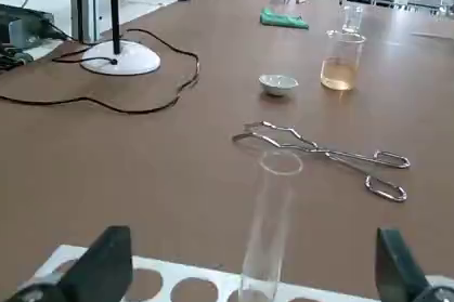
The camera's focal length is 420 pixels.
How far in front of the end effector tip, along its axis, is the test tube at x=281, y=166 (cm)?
About 8.1 cm, forward only.

